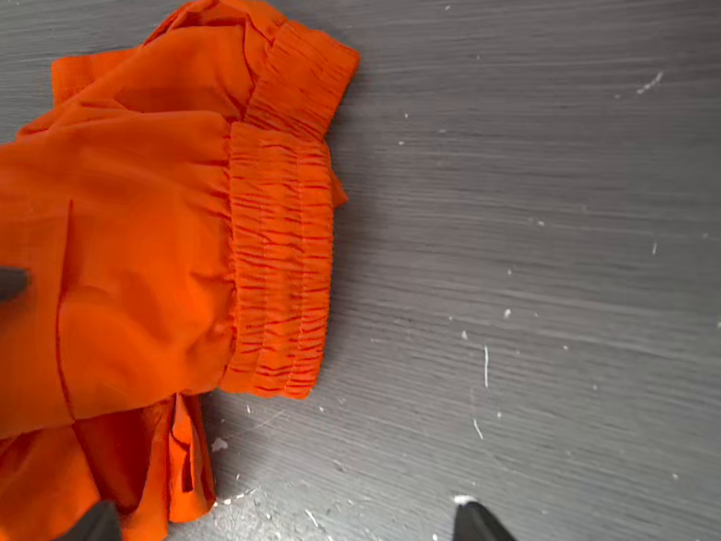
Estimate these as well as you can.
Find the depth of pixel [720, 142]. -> About 0.223 metres.
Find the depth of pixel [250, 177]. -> About 0.220 metres.
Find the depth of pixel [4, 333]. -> About 0.182 metres.
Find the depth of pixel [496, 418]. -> About 0.238 metres.
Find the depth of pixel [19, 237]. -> About 0.195 metres.
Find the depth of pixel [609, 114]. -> About 0.237 metres.
